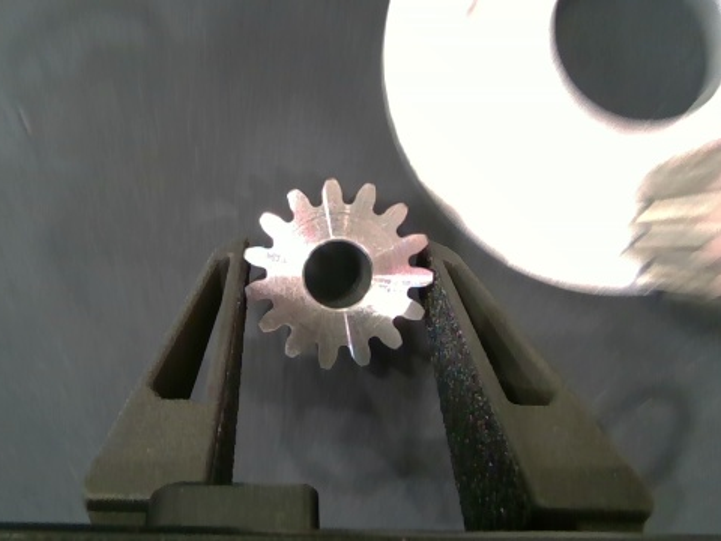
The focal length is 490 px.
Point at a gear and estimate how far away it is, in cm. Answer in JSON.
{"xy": [346, 293], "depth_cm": 12.5}
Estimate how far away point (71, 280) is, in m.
0.148
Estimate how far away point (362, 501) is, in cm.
14.9
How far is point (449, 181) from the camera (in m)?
0.137
